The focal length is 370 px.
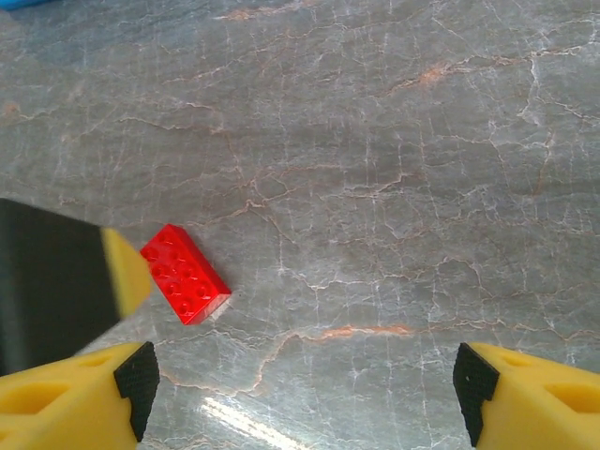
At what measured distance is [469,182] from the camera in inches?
8.87

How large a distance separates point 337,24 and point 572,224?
0.207 metres

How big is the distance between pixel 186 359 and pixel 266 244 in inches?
3.78

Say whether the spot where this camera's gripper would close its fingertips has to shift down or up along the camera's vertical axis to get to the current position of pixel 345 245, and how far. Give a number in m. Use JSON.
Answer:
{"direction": "up", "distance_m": 0.020}

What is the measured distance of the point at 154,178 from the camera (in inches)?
11.29

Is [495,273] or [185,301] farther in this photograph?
[185,301]

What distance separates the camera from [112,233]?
0.458ft

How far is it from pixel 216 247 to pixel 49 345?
0.152 m

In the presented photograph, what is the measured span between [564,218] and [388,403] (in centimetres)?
14.7

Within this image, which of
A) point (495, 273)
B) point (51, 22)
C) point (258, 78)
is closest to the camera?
point (495, 273)

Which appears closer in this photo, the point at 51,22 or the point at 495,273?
the point at 495,273

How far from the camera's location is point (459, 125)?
23.4cm

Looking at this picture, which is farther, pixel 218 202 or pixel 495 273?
pixel 218 202

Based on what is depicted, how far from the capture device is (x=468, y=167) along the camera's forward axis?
0.746 ft

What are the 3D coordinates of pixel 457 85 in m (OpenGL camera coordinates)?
(0.101, 0.090, -0.240)

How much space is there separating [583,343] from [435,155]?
0.132 meters

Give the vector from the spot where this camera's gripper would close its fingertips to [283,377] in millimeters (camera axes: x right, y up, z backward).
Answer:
(-13, -62, -136)

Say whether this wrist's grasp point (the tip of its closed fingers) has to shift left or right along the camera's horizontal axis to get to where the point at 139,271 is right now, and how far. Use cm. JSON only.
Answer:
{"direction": "left", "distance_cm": 6.9}

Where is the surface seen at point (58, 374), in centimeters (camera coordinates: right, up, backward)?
(-4.9, -3.0, -7.2)

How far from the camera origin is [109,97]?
1.041ft

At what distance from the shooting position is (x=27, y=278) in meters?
0.112

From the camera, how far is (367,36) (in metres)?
0.264

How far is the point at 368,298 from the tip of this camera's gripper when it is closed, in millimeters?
139

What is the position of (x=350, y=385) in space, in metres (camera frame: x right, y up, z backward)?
(0.028, -0.098, -0.219)

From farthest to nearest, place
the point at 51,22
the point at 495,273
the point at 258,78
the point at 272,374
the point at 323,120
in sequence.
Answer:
1. the point at 51,22
2. the point at 258,78
3. the point at 323,120
4. the point at 272,374
5. the point at 495,273

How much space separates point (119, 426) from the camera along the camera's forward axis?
7.6 cm

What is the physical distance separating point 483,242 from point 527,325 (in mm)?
51
